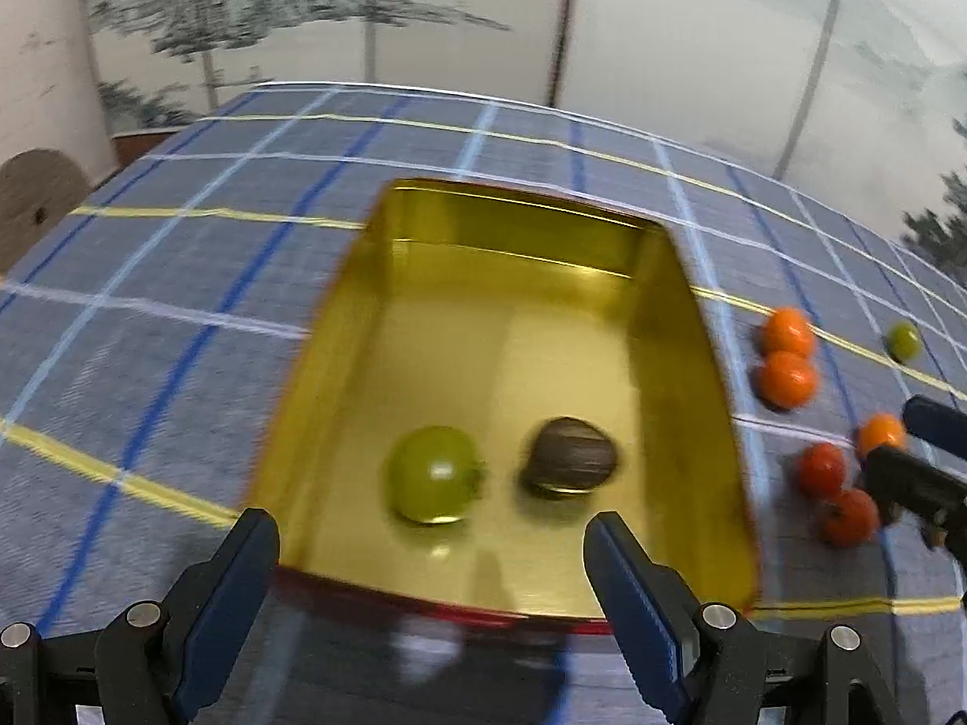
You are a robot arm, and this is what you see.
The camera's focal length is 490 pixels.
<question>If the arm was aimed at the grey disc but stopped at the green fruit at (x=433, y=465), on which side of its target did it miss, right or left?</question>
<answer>Right</answer>
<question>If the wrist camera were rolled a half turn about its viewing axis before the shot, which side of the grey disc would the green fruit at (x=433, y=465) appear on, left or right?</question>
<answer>Left</answer>
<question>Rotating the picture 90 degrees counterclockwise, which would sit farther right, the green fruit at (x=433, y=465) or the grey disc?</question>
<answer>The green fruit</answer>
